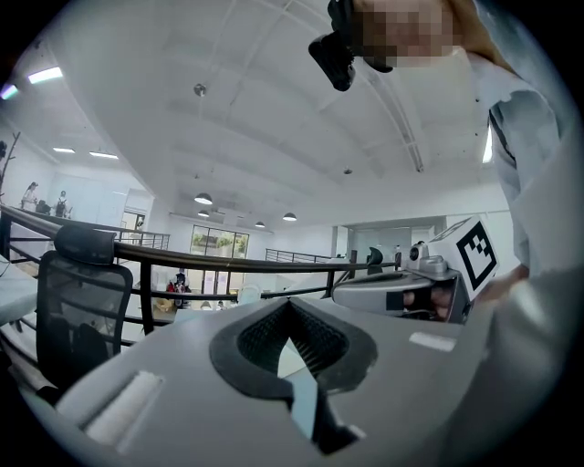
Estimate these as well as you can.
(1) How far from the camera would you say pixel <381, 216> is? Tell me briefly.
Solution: Looks like 3.94 m.
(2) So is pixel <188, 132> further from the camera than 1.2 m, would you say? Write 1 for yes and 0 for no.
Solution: 1
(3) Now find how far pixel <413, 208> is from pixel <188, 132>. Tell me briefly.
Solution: Estimated: 6.48 m.
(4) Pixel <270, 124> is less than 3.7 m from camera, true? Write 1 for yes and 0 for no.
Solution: 1
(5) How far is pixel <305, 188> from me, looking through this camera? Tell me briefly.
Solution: Maybe 5.32 m.
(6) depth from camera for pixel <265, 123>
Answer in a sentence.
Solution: The depth is 2.55 m.
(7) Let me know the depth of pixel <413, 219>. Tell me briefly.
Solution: About 3.41 m from the camera.
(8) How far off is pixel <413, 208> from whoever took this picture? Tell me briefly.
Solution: Approximately 3.22 m.
